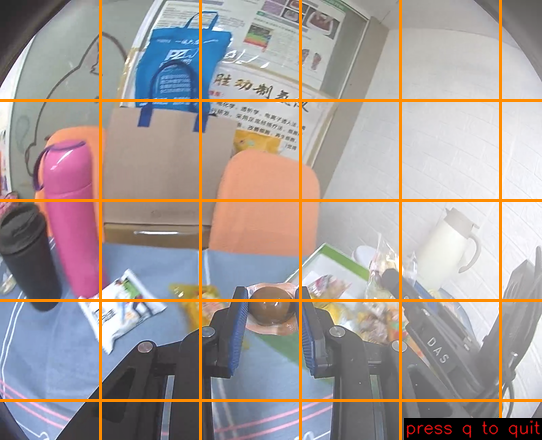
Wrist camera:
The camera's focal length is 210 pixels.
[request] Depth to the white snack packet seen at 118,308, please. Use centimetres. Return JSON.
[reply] {"answer_cm": 17.9}
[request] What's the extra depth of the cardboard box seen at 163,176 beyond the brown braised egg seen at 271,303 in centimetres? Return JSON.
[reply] {"answer_cm": 43.7}
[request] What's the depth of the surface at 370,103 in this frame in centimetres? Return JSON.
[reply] {"answer_cm": 76.3}
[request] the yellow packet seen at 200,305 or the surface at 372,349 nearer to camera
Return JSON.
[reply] {"answer": "surface at 372,349"}
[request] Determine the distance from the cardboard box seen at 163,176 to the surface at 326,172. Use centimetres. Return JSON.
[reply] {"answer_cm": 78.7}
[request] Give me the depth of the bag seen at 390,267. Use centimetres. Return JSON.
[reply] {"answer_cm": 19.1}
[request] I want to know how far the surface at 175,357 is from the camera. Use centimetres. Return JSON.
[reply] {"answer_cm": 6.4}
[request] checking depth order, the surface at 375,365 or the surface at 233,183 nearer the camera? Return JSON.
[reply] {"answer": "surface at 375,365"}
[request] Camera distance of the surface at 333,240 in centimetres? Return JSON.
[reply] {"answer_cm": 99.9}
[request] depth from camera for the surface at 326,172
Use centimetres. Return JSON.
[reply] {"answer_cm": 101.7}
